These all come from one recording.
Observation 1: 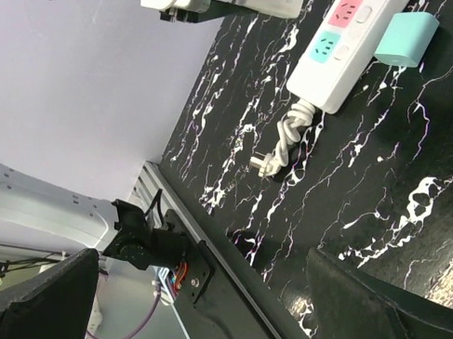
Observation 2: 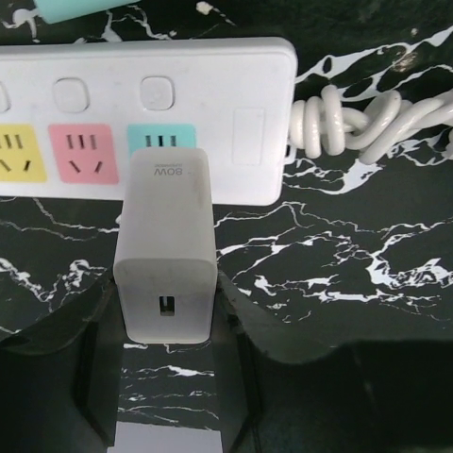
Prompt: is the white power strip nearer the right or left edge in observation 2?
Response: left

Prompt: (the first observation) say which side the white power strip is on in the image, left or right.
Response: right

